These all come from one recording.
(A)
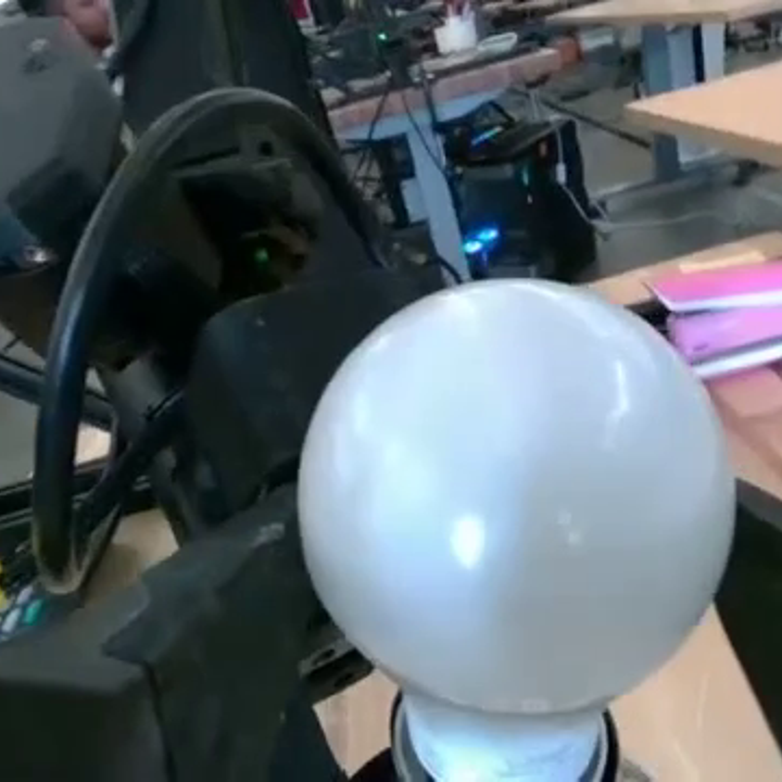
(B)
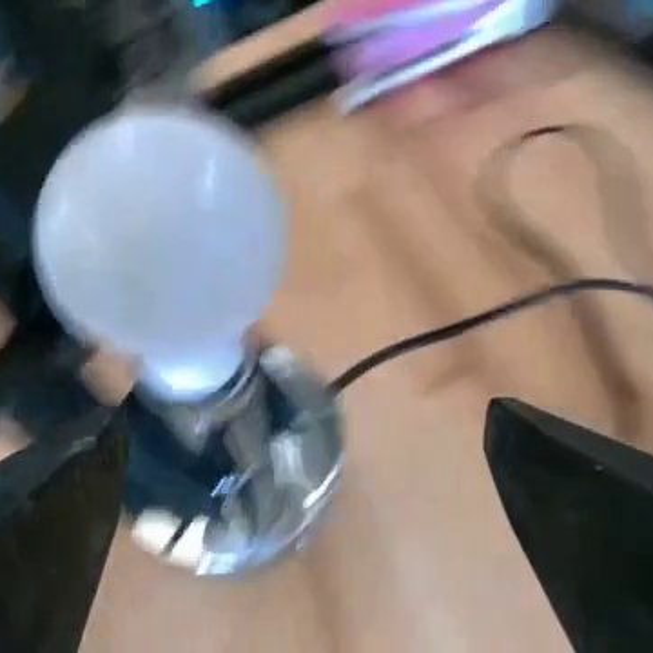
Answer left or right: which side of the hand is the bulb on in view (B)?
left
